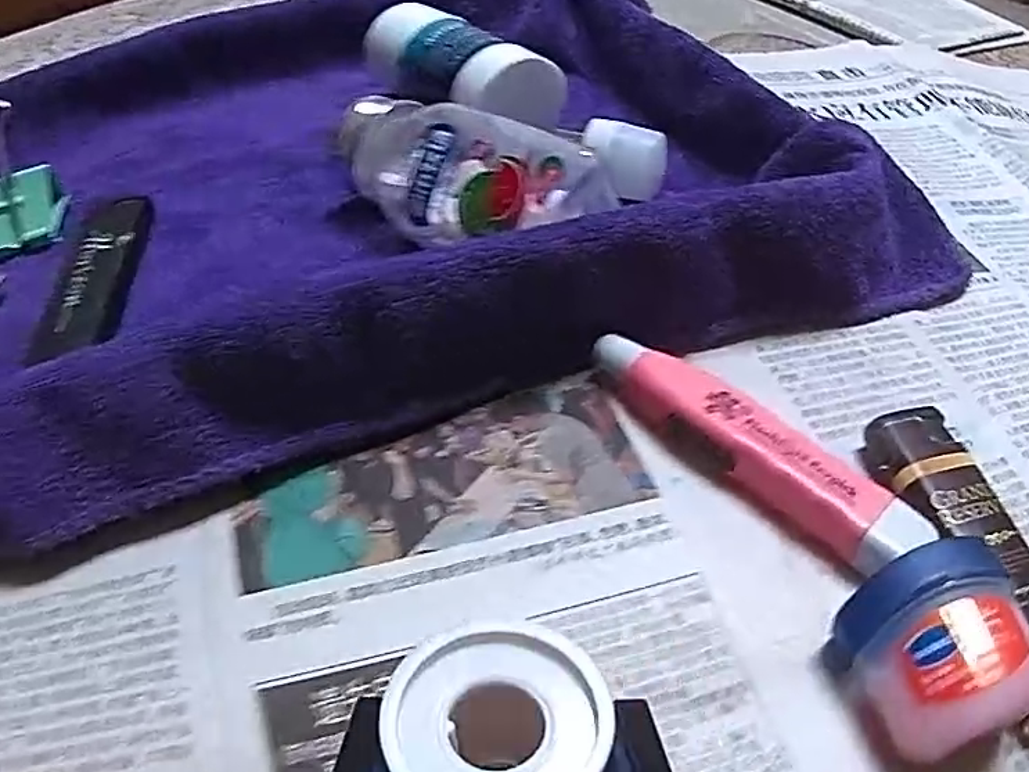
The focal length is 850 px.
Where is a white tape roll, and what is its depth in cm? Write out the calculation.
Position in the image: (500, 711)
Endpoints: (384, 758), (607, 758)
Apparent size = 607 - 384 = 223 px
Physical size ≈ 2.6 cm
Depth = focal length * physical size / apparent size = 850 * 2.6 / 223 = 9.9 cm
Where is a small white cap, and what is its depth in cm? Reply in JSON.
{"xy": [632, 155], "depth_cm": 22.8}
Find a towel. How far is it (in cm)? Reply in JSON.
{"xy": [285, 330], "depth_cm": 16.2}
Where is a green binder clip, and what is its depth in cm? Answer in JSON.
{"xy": [15, 211], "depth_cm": 23.1}
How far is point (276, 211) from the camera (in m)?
0.24
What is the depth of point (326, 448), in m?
0.18
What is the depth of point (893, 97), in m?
0.31
